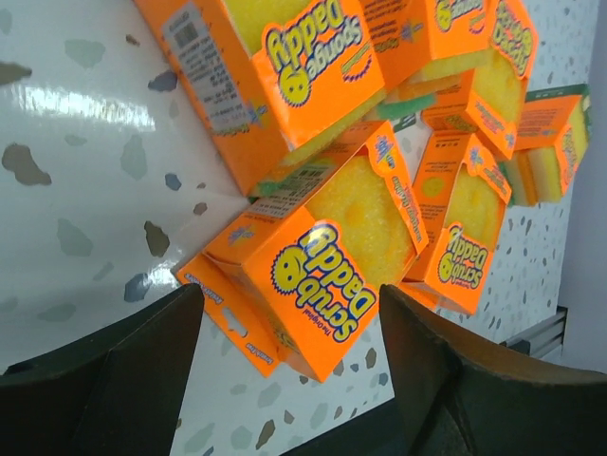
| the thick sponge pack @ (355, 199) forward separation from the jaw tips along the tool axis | 79mm |
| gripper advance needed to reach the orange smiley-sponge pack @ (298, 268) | 35mm |
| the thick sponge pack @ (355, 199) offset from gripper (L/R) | Right by 36mm |
